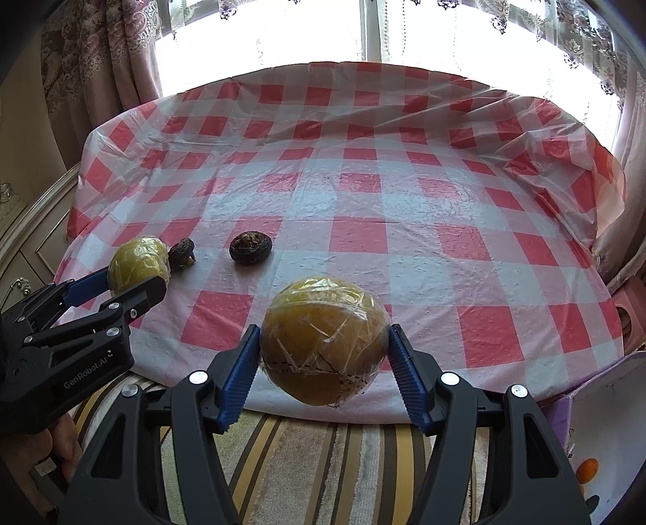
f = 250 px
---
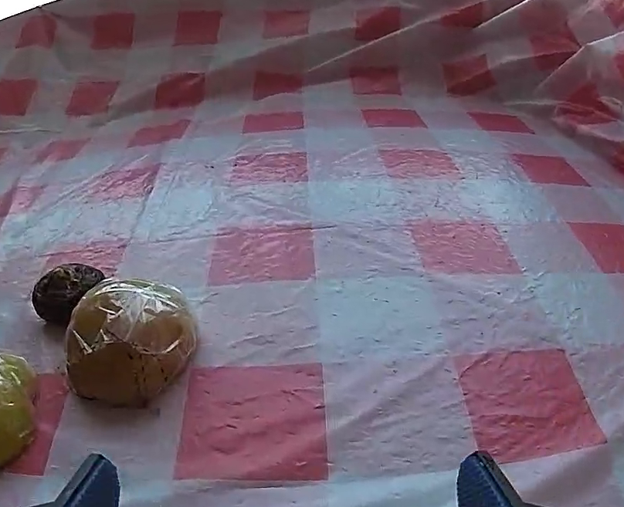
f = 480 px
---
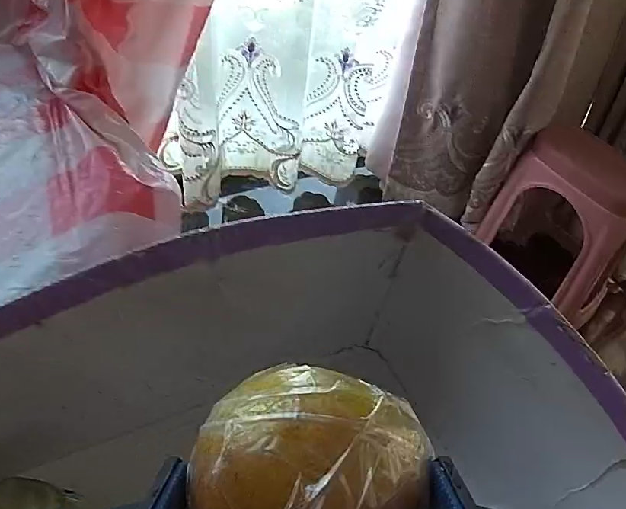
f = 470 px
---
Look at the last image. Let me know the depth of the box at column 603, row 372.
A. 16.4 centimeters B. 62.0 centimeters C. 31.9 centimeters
A
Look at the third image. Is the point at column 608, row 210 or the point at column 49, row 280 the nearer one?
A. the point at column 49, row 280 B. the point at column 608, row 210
A
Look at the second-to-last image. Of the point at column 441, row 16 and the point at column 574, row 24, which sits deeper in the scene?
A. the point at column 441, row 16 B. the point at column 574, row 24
A
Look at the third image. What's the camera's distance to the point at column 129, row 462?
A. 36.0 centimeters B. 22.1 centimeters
B
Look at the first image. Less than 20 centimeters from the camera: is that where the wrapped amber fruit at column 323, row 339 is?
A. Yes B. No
A
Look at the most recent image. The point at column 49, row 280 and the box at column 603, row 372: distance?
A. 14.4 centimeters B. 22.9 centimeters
B
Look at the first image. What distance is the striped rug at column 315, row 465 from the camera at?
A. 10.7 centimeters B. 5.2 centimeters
A
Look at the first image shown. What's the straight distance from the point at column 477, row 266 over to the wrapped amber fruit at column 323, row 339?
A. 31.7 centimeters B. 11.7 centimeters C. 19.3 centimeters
C
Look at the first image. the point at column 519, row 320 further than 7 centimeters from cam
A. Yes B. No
A
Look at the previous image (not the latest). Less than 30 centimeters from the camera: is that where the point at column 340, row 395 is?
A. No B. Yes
B
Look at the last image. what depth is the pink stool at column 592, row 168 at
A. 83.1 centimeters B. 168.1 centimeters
A
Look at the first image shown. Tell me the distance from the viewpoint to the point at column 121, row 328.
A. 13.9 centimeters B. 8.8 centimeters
B
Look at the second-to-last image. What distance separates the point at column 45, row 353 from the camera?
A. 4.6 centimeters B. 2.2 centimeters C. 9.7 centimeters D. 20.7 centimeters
D
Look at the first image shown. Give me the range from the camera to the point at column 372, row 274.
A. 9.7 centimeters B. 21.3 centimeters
B
